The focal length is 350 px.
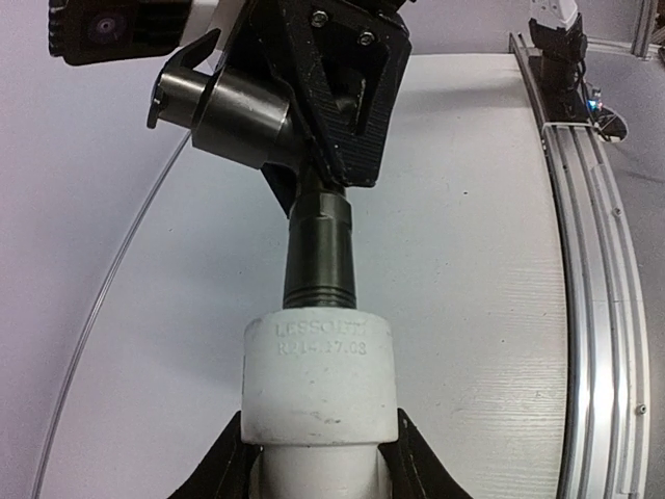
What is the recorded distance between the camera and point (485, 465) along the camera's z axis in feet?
0.888

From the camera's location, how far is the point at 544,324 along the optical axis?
325 mm

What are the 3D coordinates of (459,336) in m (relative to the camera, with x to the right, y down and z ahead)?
(0.145, 0.099, 0.351)

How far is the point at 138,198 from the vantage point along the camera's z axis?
2.259ft

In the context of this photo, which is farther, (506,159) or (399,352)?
(506,159)

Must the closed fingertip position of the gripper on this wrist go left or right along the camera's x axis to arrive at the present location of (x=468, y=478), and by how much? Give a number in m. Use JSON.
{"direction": "right", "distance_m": 0.138}

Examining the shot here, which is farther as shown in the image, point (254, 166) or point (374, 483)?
point (254, 166)

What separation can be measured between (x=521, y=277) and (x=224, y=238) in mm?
417

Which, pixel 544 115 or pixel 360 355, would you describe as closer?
pixel 360 355

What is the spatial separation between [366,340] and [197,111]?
0.078 m

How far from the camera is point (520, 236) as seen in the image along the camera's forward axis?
0.388 metres

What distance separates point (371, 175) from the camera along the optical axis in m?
0.108

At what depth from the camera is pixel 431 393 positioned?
32.8 cm

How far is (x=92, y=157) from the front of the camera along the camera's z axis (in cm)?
56.9

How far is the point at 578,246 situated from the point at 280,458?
0.423 metres

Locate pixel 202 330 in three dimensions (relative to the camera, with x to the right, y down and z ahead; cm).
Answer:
(-16.5, 11.8, 45.1)

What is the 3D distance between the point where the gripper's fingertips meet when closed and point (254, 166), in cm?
8.1

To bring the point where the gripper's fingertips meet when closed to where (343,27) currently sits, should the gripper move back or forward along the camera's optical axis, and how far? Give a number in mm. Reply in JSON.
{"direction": "forward", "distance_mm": 23}

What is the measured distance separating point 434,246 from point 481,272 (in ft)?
0.218

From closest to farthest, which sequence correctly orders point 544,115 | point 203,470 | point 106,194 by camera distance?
point 203,470, point 544,115, point 106,194

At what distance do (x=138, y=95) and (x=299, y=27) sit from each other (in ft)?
2.367

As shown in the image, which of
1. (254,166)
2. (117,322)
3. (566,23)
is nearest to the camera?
(254,166)

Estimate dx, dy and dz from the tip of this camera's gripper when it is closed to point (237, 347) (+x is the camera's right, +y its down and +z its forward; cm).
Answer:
(-10.9, 7.9, 32.9)

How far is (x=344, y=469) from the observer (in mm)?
60

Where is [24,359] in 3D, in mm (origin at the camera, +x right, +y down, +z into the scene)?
(-516, 200, 436)

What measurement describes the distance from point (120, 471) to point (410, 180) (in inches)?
22.99

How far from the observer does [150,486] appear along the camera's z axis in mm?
343
